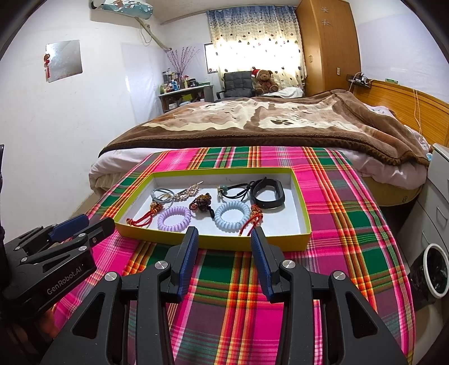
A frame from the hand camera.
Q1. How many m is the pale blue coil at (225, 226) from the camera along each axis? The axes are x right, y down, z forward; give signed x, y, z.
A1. (0.002, 0.051, 0.230)

